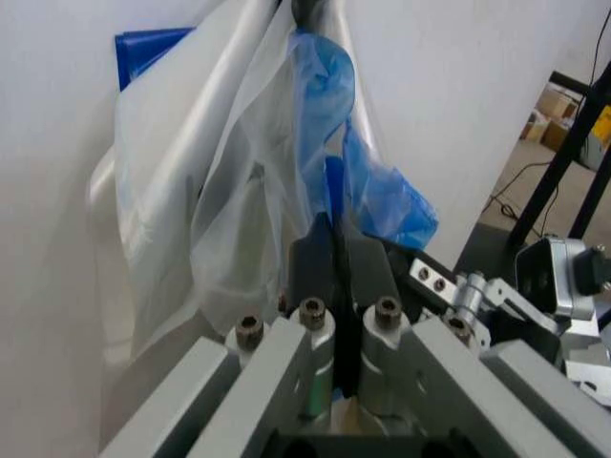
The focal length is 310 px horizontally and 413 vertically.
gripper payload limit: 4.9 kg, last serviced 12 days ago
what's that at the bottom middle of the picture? it's a robot gripper with grey metal arms and black fingers.
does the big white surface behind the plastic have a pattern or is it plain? plain, no pattern
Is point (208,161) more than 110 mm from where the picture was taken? Yes
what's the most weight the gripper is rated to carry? the gripper is rated to carry up to 4.9 kg.
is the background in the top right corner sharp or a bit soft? a bit soft
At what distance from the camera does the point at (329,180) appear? 133 mm
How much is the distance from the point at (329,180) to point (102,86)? 195 mm
